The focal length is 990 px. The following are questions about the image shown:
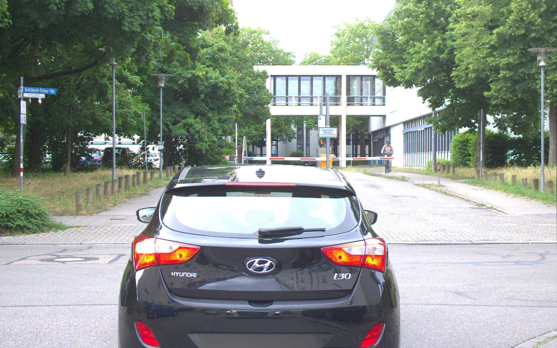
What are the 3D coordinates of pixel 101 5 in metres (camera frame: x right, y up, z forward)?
(-4.09, 3.83, 23.24)

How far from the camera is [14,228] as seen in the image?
19.2 meters

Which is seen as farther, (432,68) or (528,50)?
(432,68)

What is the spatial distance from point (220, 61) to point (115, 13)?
28879 millimetres

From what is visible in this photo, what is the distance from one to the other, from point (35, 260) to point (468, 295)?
6.78 metres

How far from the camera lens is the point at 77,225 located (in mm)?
20667

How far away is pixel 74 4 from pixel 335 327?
62.3 ft

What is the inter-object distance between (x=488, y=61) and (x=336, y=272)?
33.5 metres

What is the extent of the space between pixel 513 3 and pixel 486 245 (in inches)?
1084

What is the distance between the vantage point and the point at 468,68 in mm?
39960

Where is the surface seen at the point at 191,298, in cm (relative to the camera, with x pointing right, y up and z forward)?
(-50, -75, 582)

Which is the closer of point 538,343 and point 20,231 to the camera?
point 538,343

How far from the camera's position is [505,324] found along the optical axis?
30.5ft

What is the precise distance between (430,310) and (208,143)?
41.2 meters

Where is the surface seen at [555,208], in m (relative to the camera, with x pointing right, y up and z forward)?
(6.99, -0.93, 24.90)

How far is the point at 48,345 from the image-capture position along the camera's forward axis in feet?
26.7

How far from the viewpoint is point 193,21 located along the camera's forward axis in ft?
102

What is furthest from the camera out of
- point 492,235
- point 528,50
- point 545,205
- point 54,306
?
point 528,50

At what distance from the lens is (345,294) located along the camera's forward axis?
18.8ft

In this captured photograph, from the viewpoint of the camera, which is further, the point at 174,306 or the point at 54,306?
the point at 54,306

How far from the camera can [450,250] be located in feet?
54.0

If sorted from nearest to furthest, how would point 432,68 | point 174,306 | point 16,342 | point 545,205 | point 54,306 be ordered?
point 174,306 < point 16,342 < point 54,306 < point 545,205 < point 432,68

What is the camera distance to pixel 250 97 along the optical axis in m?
53.6
